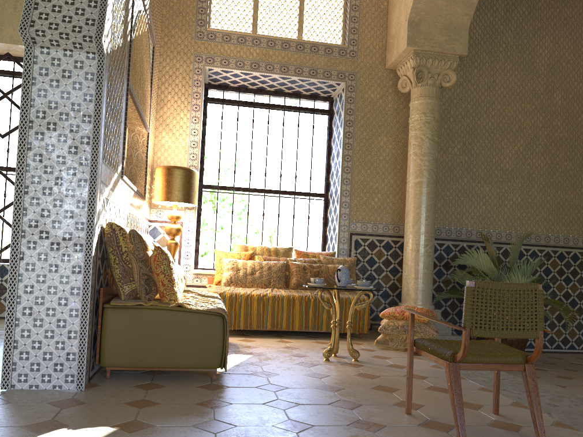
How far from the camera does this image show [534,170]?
1111cm

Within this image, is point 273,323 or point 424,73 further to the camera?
point 424,73

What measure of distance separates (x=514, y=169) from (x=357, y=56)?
4.12 m

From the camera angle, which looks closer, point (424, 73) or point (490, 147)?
point (424, 73)

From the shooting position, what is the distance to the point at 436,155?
32.2 ft

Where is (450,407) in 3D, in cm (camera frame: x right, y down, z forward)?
(148, 175, 465)

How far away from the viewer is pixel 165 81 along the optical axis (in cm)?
991

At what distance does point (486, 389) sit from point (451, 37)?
682 cm

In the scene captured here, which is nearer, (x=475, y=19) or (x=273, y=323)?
(x=273, y=323)

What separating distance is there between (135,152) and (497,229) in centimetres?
743

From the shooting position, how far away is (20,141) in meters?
4.63

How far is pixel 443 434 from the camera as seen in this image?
3884 millimetres

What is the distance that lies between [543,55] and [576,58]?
790 mm

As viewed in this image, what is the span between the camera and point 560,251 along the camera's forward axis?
36.3 ft

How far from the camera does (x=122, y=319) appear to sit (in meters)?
5.03

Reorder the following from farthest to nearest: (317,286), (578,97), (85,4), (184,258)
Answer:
(578,97), (184,258), (317,286), (85,4)

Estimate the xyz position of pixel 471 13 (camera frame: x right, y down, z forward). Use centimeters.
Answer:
(333, -378, 970)

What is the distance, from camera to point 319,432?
378 centimetres

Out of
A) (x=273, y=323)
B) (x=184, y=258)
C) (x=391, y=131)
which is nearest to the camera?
(x=273, y=323)

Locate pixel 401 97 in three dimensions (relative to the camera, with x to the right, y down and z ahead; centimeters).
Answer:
(226, -248, 1071)

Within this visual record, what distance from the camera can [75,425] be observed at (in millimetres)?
3648

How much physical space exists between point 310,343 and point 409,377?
3.78 meters

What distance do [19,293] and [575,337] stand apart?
35.8 feet
